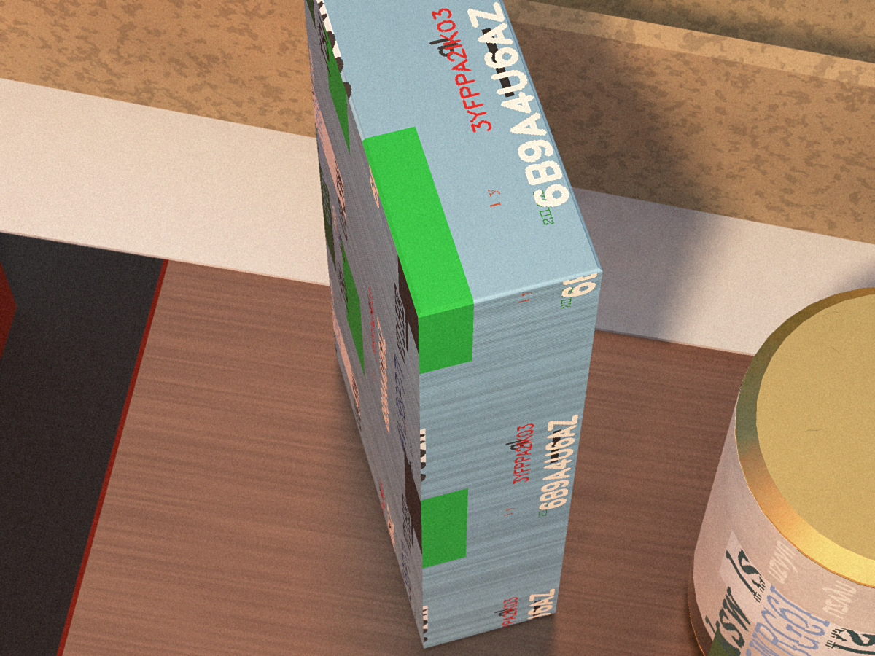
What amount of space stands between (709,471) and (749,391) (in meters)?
0.11

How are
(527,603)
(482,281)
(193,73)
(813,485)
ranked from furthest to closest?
1. (193,73)
2. (527,603)
3. (813,485)
4. (482,281)

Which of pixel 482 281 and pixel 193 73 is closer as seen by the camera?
pixel 482 281

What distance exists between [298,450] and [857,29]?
0.700 feet

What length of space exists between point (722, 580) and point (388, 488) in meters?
0.09

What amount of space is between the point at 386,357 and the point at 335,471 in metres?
0.12

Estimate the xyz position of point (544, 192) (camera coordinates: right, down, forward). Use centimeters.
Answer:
(2.0, -2.6, 41.0)

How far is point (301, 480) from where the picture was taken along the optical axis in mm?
582

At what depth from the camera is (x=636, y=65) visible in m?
0.57

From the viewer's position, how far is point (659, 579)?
0.57 meters

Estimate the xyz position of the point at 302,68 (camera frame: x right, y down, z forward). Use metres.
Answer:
(-0.038, -0.072, 0.602)

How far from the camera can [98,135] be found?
633 millimetres

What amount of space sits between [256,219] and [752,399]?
0.20 metres

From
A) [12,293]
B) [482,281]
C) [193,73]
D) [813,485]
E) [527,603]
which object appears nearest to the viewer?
[482,281]

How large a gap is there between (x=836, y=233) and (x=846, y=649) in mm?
161

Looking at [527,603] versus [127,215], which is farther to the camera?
[127,215]

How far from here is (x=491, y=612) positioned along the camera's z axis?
0.55 meters

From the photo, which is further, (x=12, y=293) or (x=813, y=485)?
(x=12, y=293)

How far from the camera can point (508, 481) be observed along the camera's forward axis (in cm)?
47.8

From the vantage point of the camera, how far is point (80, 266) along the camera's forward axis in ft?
4.98

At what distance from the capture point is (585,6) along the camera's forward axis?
65.1 cm

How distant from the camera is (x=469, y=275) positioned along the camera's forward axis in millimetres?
402

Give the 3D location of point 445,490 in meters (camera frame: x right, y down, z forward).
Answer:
(0.002, 0.036, 0.473)
